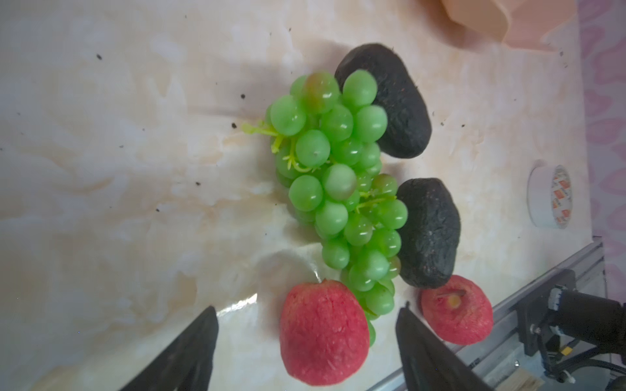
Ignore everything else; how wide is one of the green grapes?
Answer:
18 mm
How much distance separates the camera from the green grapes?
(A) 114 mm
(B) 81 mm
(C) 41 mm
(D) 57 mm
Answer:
A
